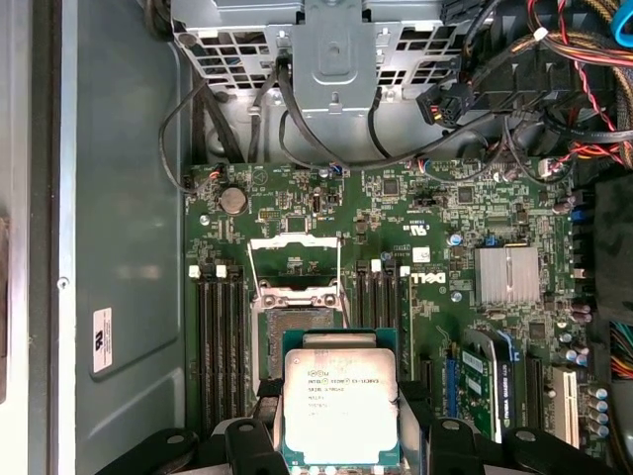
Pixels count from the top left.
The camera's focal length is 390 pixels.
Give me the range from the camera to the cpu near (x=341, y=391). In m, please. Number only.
0.141

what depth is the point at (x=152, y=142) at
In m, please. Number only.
0.261

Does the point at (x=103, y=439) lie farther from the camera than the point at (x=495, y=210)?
No.

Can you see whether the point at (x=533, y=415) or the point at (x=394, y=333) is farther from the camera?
point at (x=533, y=415)

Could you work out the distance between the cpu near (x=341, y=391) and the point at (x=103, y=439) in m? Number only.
0.140

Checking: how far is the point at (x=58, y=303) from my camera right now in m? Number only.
0.157

